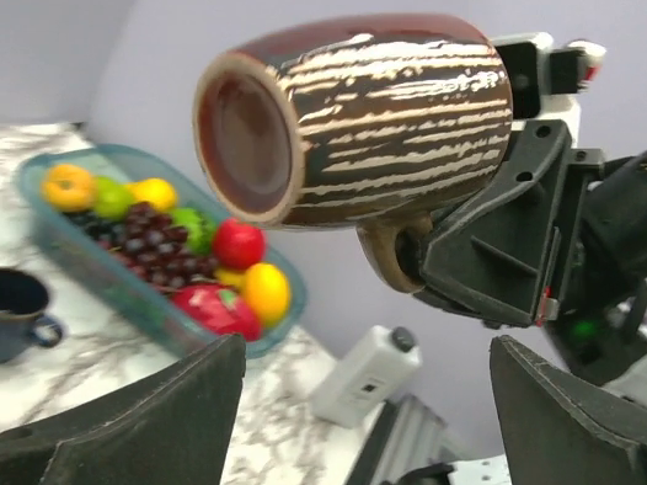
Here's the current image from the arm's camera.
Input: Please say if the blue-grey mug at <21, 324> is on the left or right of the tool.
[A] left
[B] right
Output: [A]
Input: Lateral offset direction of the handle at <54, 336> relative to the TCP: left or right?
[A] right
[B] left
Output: [B]
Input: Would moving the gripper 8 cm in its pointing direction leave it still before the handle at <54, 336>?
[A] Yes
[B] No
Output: [A]
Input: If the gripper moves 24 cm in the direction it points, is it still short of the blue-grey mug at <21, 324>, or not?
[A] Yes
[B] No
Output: [B]
